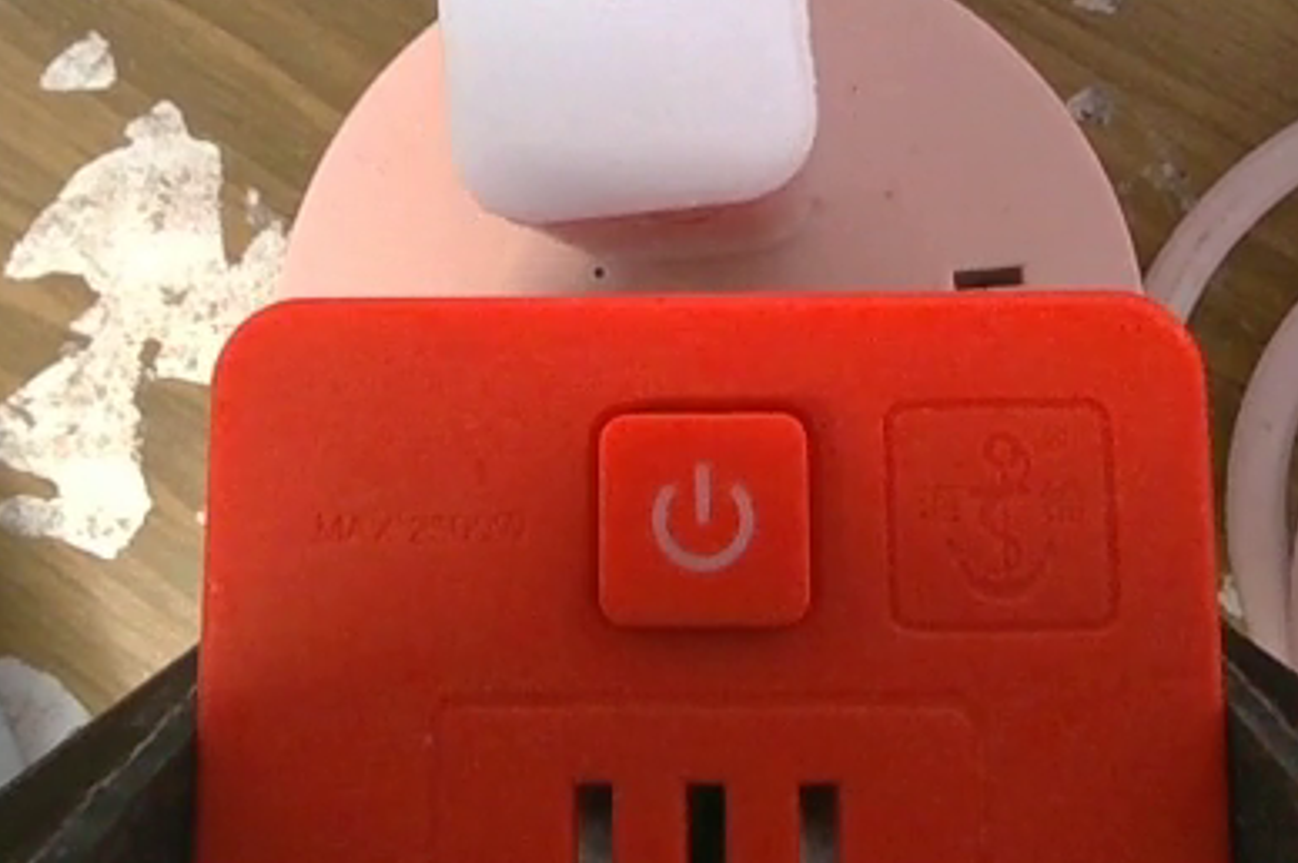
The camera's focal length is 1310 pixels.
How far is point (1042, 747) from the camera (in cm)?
7.2
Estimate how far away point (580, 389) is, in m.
0.076
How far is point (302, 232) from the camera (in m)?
0.153
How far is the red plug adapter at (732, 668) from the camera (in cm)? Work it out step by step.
Real size ≈ 5.8 cm
Edge pixels: (202, 668), (1219, 668)
Size in the image = 1219 − 202 = 1017 px
Depth = focal length × real size ÷ size in the image = 1310 × 5.8 ÷ 1017 = 7.5 cm
